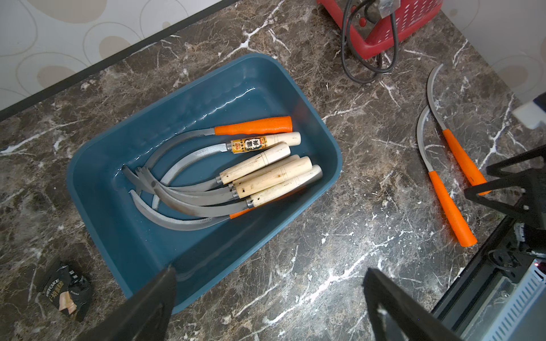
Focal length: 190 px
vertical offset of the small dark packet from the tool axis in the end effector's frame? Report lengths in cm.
Should be 17 cm down.
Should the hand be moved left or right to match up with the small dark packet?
Left, no doubt.
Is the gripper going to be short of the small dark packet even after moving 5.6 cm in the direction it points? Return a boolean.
True
